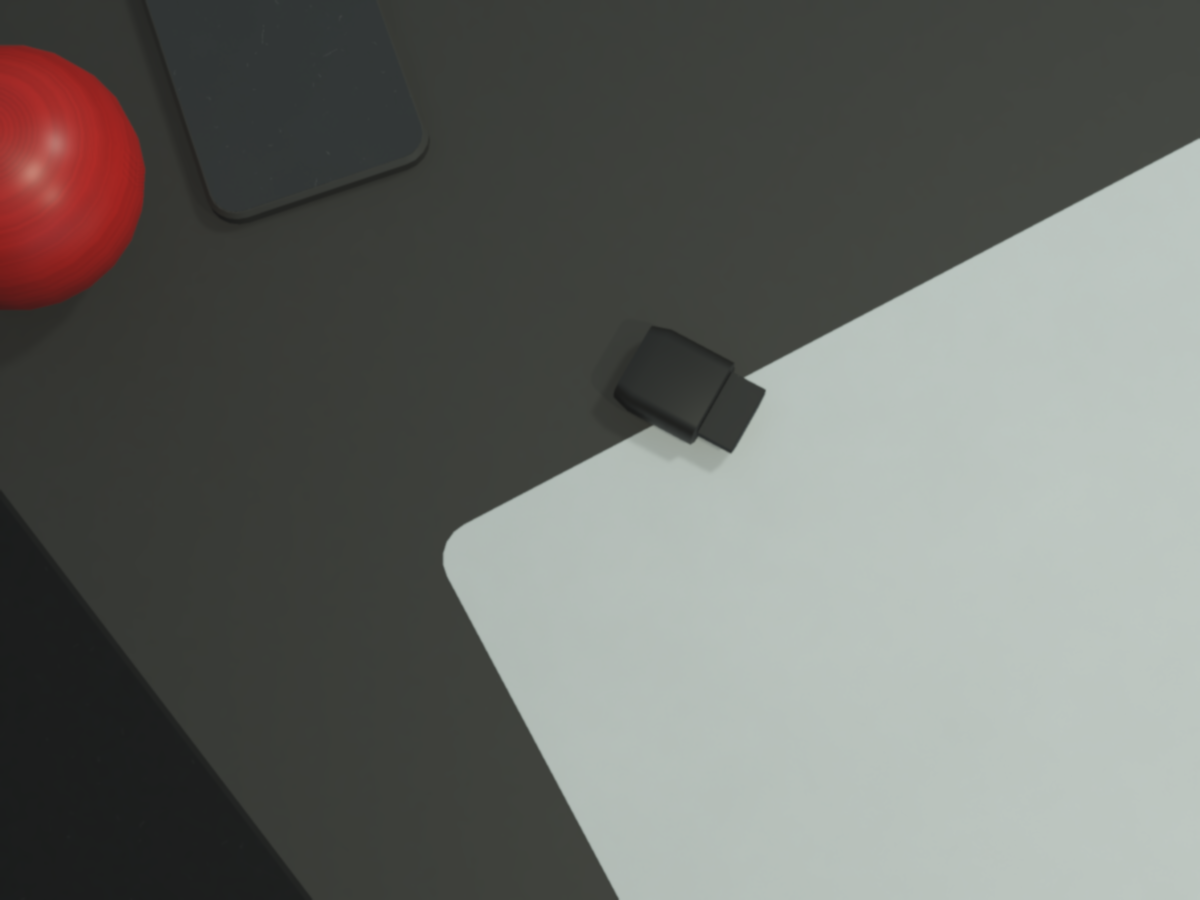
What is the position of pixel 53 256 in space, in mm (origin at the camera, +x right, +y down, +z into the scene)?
(-168, -60, 723)

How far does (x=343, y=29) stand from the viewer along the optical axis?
0.793 m

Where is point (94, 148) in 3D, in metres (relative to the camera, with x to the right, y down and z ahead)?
(-0.156, -0.093, 0.723)

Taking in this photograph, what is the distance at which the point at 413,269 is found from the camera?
780 mm

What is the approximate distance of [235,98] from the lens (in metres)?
0.787

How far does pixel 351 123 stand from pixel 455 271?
0.061 meters

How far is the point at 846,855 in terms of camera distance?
0.728m

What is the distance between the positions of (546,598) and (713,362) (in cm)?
9.3

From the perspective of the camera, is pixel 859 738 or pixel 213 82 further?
pixel 213 82

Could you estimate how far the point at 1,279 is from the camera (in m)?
0.724

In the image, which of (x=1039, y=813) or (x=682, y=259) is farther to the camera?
(x=682, y=259)

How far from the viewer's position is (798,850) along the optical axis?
729mm

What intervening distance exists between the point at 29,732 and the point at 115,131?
2.447ft

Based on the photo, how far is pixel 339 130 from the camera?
784 mm

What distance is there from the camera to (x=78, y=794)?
54.85 inches

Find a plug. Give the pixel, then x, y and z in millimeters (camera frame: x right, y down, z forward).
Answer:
(688, 390), at (28, -19, 753)

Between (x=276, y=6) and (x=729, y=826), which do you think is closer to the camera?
(x=729, y=826)

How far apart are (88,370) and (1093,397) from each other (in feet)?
1.079
